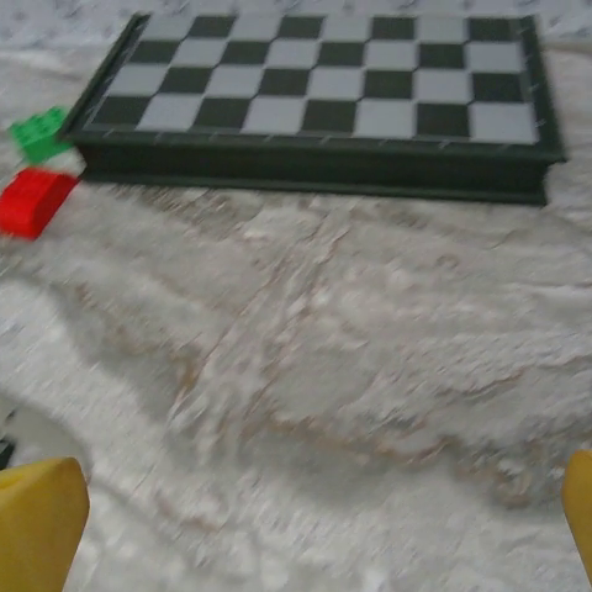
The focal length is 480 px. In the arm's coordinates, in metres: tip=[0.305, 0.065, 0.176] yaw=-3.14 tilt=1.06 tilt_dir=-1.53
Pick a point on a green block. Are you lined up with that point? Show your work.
Green block: at (31, 135)
Where the gripper would land if lowered vertically: (349, 570)
Error right in the picture: about -0.242 m
Error up in the picture: about 0.310 m
Picture right, in the arm's axes = (cos(yaw), sin(yaw)) = (cos(-3.14), sin(-3.14)) = (-1.000, -0.002)
Picture up, in the arm's axes = (-sin(yaw), cos(yaw)) = (0.002, -1.000)
Move = error right * picture right + error up * picture up = -0.242 * (-1.000, -0.002) + 0.310 * (0.002, -1.000) = (0.243, -0.310) m
Goal = tip + move = (0.305, 0.065) + (0.243, -0.310) = (0.548, -0.245) m
Length of the move = sqrt(0.243^2 + (-0.310)^2) = 0.394 m
Lined up (within 0.02 m)? 0.394 >= 0.02, so no
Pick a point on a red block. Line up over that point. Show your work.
Red block: at (26, 206)
Where the gripper would land if lowered vertically: (349, 570)
Error right in the picture: about -0.218 m
Error up in the picture: about 0.228 m
Picture right, in the arm's axes = (cos(yaw), sin(yaw)) = (cos(-3.14), sin(-3.14)) = (-1.000, -0.002)
Picture up, in the arm's axes = (-sin(yaw), cos(yaw)) = (0.002, -1.000)
Move = error right * picture right + error up * picture up = -0.218 * (-1.000, -0.002) + 0.228 * (0.002, -1.000) = (0.218, -0.228) m
Goal = tip + move = (0.305, 0.065) + (0.218, -0.228) = (0.523, -0.163) m
Length of the move = sqrt(0.218^2 + (-0.228)^2) = 0.315 m
Lined up before the move (within 0.02 m)? 0.315 >= 0.02, so no
